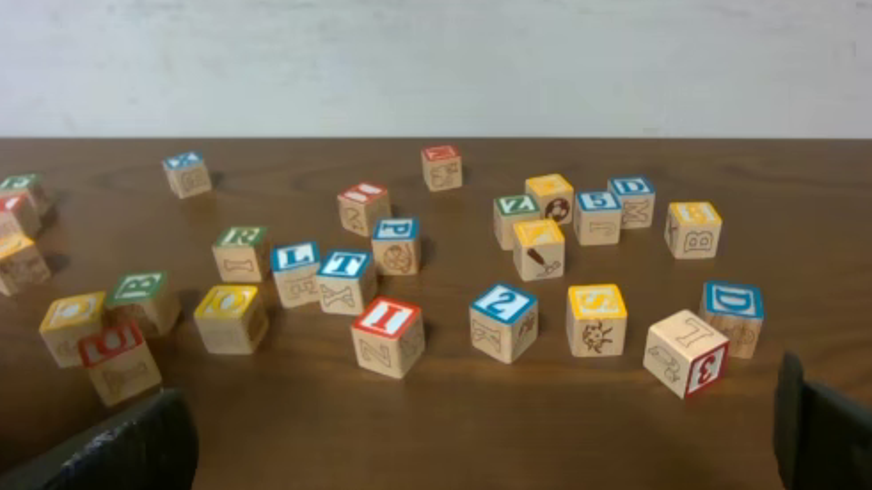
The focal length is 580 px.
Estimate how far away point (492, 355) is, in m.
0.332
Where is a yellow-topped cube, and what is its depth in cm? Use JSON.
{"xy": [595, 315], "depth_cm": 31.8}
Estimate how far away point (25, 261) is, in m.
0.403
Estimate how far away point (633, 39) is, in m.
0.552
